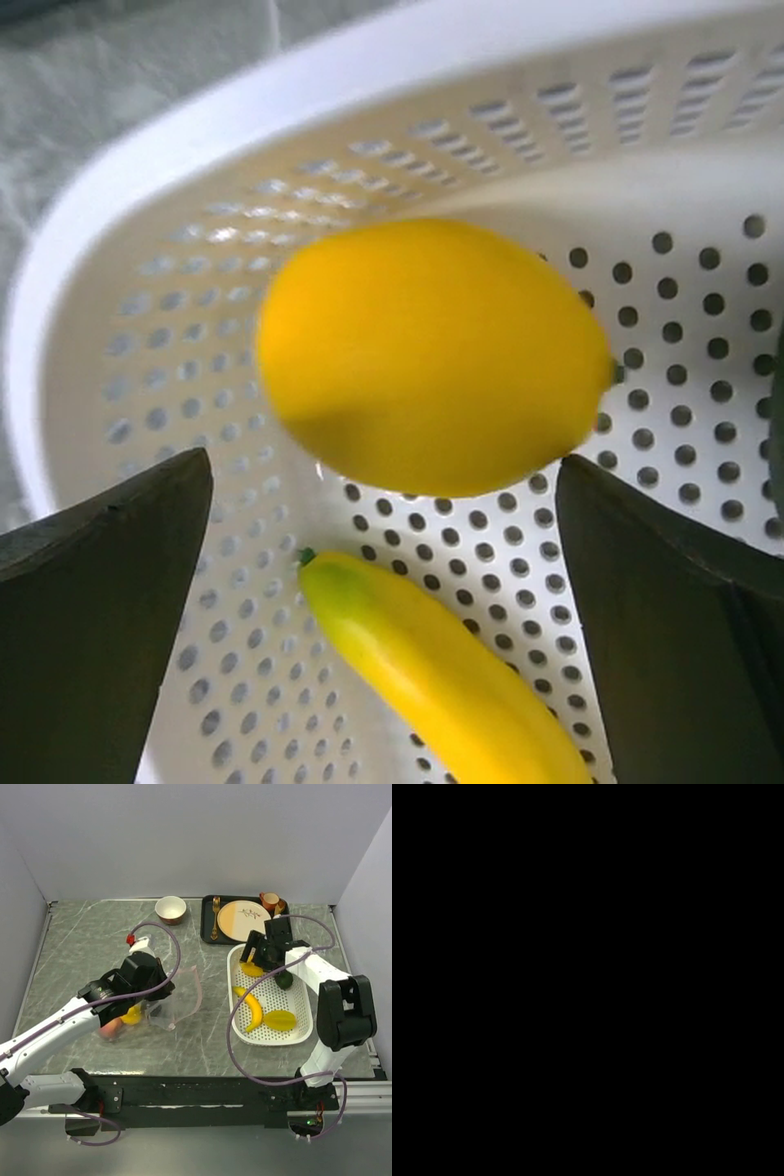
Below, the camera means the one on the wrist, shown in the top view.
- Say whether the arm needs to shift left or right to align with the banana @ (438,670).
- Right, I think.
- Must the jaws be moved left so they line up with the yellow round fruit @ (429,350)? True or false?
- false
